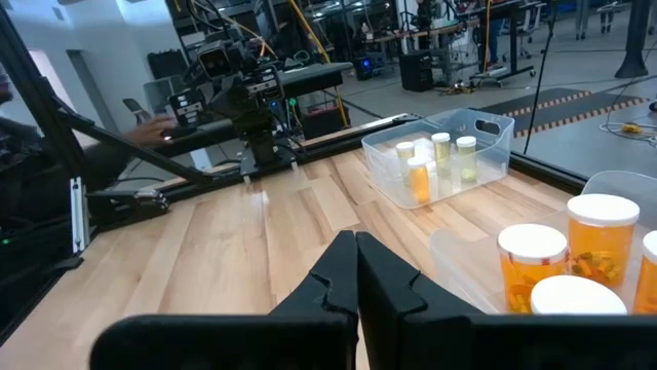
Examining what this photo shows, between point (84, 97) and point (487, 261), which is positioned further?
point (84, 97)

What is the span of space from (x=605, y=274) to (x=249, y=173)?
0.604m

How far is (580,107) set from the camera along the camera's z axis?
10.404 ft

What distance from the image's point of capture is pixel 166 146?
1.078 m

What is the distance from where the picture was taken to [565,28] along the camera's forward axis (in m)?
5.481

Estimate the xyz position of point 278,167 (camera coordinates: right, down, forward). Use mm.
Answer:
(-105, -47, 729)

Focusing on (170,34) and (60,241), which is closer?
(60,241)

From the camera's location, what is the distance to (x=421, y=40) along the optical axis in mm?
4625

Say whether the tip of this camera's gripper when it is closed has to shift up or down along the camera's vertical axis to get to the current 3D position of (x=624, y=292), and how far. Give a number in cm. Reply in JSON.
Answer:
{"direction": "down", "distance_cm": 6.8}

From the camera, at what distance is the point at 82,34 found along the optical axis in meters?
4.242

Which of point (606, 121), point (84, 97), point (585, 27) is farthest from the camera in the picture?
point (585, 27)

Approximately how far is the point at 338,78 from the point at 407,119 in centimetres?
47.8

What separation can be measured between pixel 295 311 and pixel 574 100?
14.224 feet

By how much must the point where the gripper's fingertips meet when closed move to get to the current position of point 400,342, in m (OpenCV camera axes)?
(0.003, 0.011, -0.047)

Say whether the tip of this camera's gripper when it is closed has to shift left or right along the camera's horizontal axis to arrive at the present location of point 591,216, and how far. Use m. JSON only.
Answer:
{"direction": "right", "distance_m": 0.202}

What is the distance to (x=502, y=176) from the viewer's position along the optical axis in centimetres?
49.4

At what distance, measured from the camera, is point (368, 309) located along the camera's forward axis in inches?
3.36

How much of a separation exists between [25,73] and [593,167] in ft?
9.137

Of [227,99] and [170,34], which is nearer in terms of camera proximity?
[227,99]

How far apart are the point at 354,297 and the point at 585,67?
214.38 inches

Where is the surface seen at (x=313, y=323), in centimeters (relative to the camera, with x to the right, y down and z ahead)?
(-0.1, 1.4, 3.5)

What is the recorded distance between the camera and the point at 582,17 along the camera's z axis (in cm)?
498.9

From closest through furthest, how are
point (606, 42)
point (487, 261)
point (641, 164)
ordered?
point (487, 261), point (641, 164), point (606, 42)

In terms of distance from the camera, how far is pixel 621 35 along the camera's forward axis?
4666mm

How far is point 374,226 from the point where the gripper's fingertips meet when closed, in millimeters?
350

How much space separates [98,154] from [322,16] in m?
4.839

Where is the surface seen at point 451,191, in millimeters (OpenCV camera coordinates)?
(179, 5, 479)
